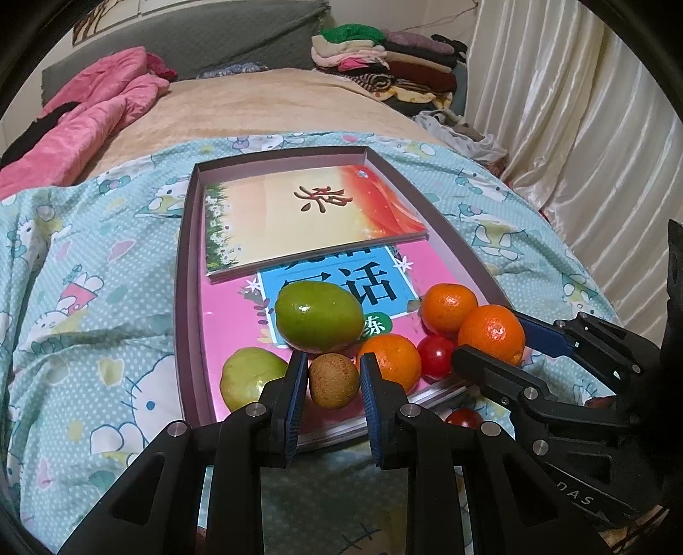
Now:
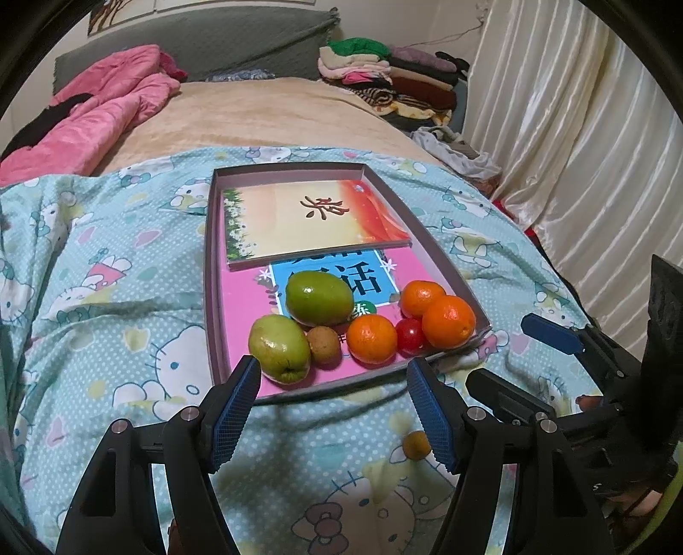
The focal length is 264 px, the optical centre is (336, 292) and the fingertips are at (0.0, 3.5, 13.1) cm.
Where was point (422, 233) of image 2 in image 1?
[440, 223]
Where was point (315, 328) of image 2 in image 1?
[318, 357]
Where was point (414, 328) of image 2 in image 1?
[441, 349]
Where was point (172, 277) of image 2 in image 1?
[143, 297]
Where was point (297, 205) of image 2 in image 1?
[291, 197]
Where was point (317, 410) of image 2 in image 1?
[320, 467]
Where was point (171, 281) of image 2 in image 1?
[142, 301]
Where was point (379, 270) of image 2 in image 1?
[392, 270]
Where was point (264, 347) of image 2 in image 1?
[237, 392]
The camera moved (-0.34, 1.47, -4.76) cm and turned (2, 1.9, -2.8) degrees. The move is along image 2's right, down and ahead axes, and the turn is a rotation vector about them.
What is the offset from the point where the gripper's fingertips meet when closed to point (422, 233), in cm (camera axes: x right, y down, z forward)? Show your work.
Match in image 1: (440, 223)
Lens distortion: too large to triangulate
Depth ≈ 28.6 cm
Right of the camera ≈ 9.8 cm
Down from the camera ≈ -6.7 cm
From the fingertips = (right, down, depth) - fingertips = (9.8, -6.7, 28.6) - (0.0, 3.5, 13.1) = (9.8, -10.2, 15.5) cm
Is that point where the fingertips would close? no
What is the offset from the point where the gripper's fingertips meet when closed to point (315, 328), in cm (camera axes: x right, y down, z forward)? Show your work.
Match in image 1: (318, 357)
Lens distortion: small
Without the rotation = (318, 357) rotated by (-2, -1.9, 2.8) degrees = (306, 366)
Parallax in y = 366 - 328 = 38 px
Pixels from centre = 366 - 292 = 74 px
Depth = (focal length · move down - pixels from centre · move ahead) / parallax = (264 · 1.47 - 74 · (-4.76)) / 38 = (388.08 - (-352.24)) / 38 = 740.32 / 38 = 19.5 cm
Right of the camera = (x - centre x) · depth / focal length = (315 - 336) · 19.5 / 264 = -1.6 cm
Down from the camera = (y - centre y) · depth / focal length = (328 - 292) · 19.5 / 264 = 2.7 cm
From the fingertips = (right, down, depth) - fingertips = (-1.6, 2.7, 19.5) - (0.0, 3.5, 13.1) = (-1.6, -0.8, 6.4) cm
Is that point where the fingertips would close? no
